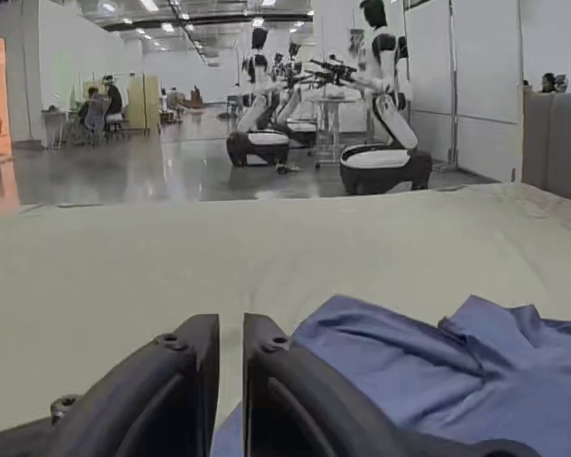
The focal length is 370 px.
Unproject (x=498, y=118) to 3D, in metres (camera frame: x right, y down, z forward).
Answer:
(1.872, -0.858, 2.834)

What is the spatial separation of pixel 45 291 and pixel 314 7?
6.685 metres

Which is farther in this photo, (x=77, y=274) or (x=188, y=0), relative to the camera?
(x=188, y=0)

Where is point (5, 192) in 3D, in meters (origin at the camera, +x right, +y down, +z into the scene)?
(-3.168, -0.280, 3.441)

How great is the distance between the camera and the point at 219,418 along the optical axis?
384 millimetres

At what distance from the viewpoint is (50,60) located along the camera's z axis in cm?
603.6

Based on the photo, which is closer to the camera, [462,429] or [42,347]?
[462,429]

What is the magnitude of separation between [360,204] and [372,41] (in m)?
1.963

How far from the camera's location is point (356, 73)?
2508 millimetres

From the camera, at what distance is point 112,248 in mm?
833

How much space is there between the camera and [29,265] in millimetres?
715

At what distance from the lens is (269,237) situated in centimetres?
93.5

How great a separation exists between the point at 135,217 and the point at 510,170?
9.706 ft

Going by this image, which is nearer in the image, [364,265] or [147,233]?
[364,265]

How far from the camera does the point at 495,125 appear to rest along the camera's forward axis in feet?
9.482

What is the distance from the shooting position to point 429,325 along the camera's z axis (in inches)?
21.35

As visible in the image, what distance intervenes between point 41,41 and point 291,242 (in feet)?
24.948

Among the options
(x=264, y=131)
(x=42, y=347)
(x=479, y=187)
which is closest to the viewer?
(x=42, y=347)

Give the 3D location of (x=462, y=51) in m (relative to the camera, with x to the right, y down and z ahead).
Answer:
(1.782, -1.617, 3.122)

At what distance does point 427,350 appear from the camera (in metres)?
0.484

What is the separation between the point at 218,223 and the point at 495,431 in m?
0.832

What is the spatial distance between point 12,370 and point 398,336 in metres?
0.538

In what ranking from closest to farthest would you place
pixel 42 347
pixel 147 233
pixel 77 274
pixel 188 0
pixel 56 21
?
pixel 42 347
pixel 77 274
pixel 147 233
pixel 56 21
pixel 188 0
